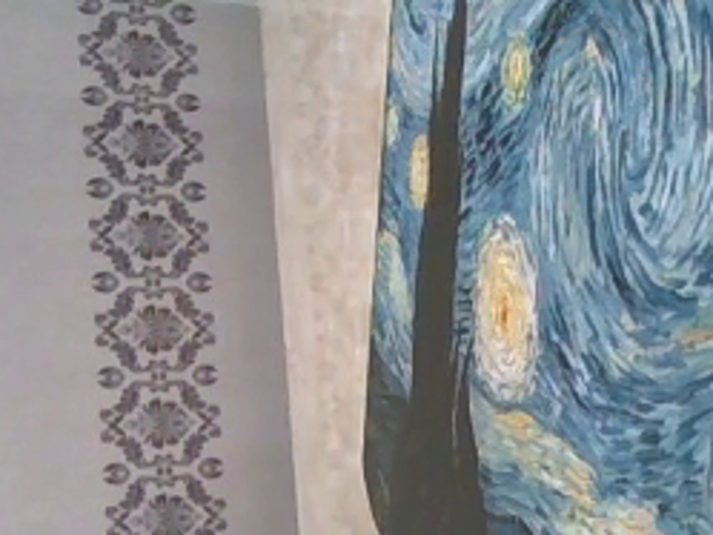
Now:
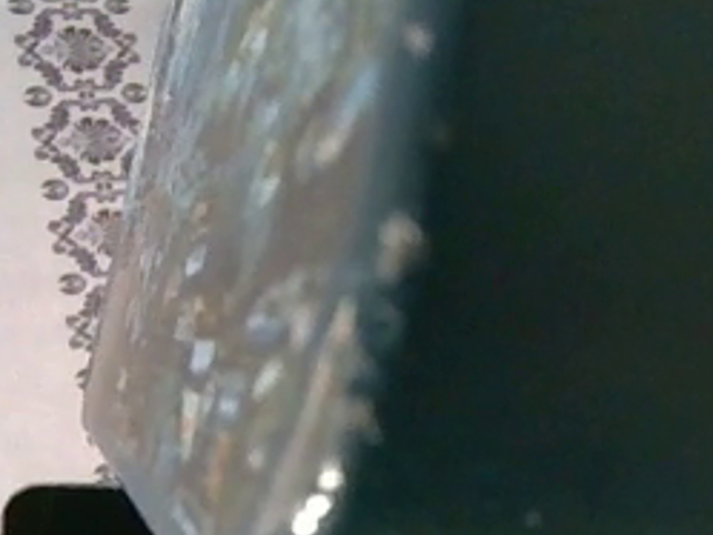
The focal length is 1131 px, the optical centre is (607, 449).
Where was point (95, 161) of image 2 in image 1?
[147, 257]
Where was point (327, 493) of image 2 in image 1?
moved
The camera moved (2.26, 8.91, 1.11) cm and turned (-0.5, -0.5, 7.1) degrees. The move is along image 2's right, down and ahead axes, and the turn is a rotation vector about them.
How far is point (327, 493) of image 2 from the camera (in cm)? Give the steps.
Match in image 1: it moved, so can't triangulate
Depth by eye ≈ 5.2 cm
